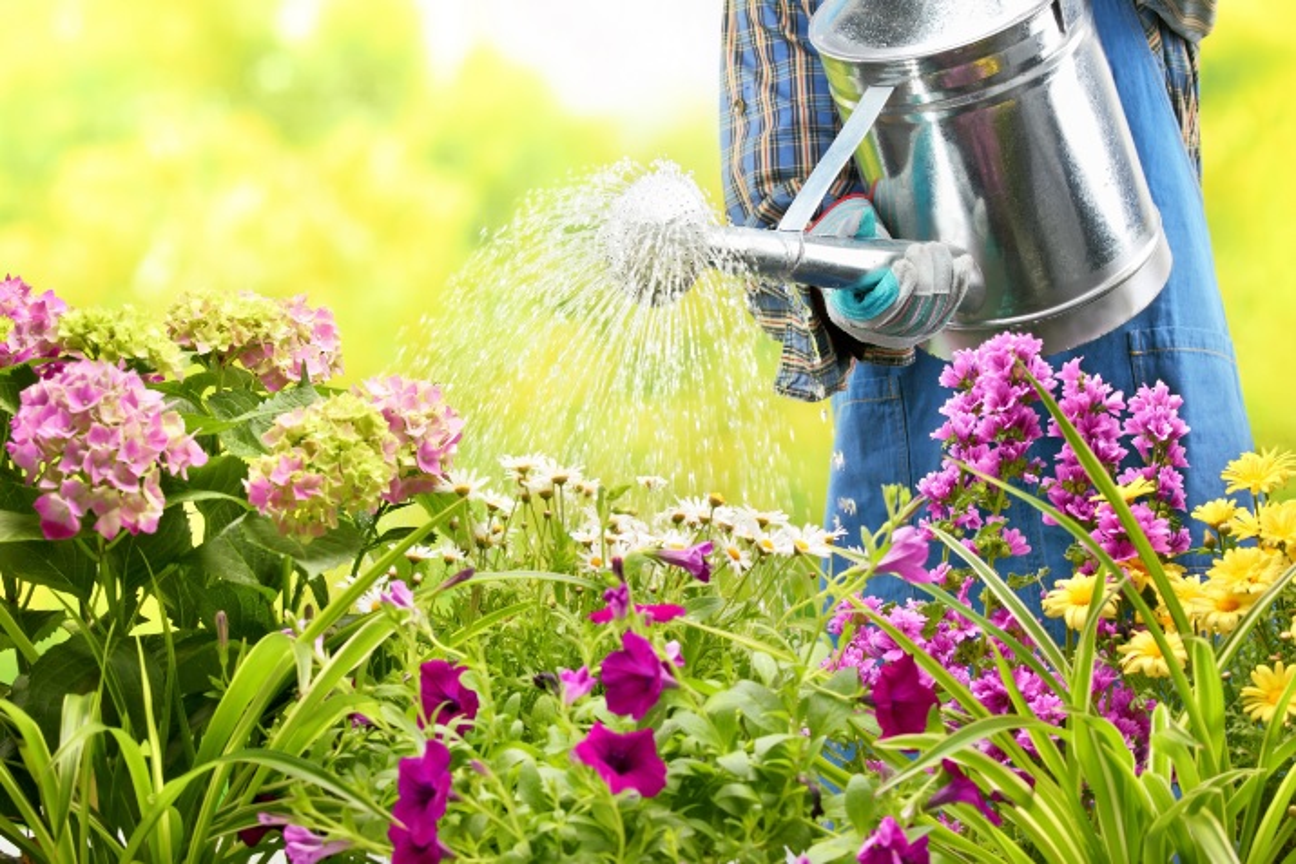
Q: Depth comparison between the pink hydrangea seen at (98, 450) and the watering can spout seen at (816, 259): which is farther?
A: the watering can spout
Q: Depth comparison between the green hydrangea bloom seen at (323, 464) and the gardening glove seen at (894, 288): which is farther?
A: the gardening glove
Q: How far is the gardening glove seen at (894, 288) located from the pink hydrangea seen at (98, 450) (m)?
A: 0.846 meters
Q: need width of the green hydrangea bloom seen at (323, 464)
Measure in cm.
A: 10.4 centimeters
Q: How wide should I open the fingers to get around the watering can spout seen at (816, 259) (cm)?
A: 4.1 centimeters
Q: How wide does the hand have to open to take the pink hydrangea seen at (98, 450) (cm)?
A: 11.6 centimeters
